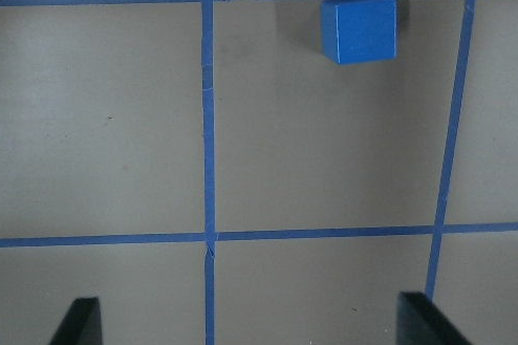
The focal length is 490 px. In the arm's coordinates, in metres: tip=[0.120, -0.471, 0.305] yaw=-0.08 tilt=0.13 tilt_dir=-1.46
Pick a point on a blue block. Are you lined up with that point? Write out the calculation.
Blue block: at (360, 24)
Going straight down, the gripper lands at: (214, 114)
Offset right in the picture: about 0.117 m
Offset up in the picture: about 0.082 m
Picture right, in the arm's axes = (cos(yaw), sin(yaw)) = (cos(-0.08), sin(-0.08)) = (0.997, -0.080)
Picture up, in the arm's axes = (-sin(yaw), cos(yaw)) = (0.080, 0.997)
Move = offset right * picture right + offset up * picture up = 0.117 * (0.997, -0.080) + 0.082 * (0.080, 0.997) = (0.123, 0.072) m
New position = tip + move = (0.120, -0.471) + (0.123, 0.072) = (0.243, -0.399) m
Distance to move = sqrt(0.123^2 + 0.072^2) = 0.143 m
Lined up (within 0.02 m)? 0.143 >= 0.02, so no
